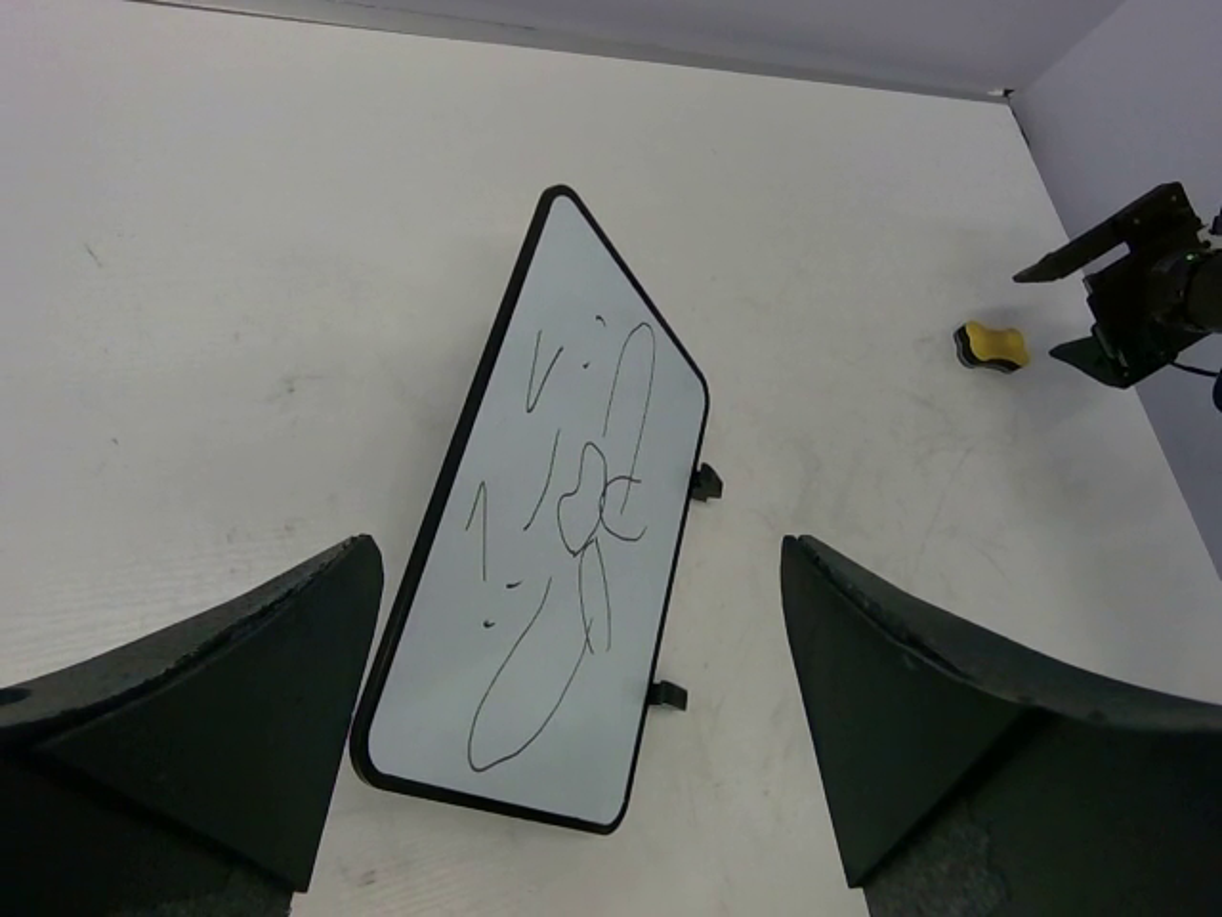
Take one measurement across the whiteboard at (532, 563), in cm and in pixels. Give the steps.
Actual span ≈ 29.7 cm
Edges: (482, 806), (602, 234)
Span in pixels = sqrt((602 - 482)^2 + (806 - 234)^2) = 584 px
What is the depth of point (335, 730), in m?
0.12
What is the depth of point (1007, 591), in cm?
61.9
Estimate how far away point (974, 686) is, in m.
0.07
